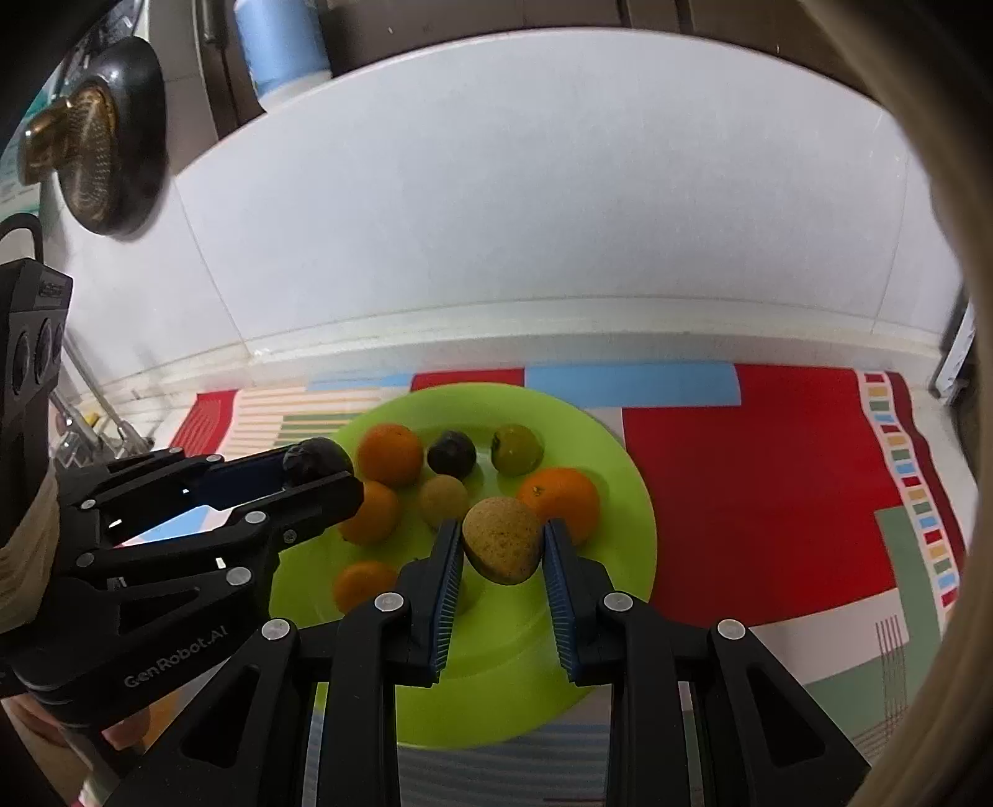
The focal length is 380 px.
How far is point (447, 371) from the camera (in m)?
0.285
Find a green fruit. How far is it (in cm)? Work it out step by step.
Pixel: (515, 452)
Edges: (491, 450), (542, 450)
Size in the image = 542 - 491 = 51 px
True size: about 2.9 cm
Depth = focal length * true size / size in the image = 380 * 2.9 / 51 = 21.6 cm
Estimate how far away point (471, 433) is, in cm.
24.1
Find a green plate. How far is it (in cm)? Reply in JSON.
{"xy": [501, 685], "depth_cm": 13.4}
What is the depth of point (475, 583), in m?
0.179
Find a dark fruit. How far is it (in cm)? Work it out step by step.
Pixel: (453, 452)
Edges: (436, 440), (470, 472)
Size in the image = sqrt((470 - 436)^2 + (472 - 440)^2) = 47 px
True size: about 2.7 cm
Depth = focal length * true size / size in the image = 380 * 2.7 / 47 = 21.8 cm
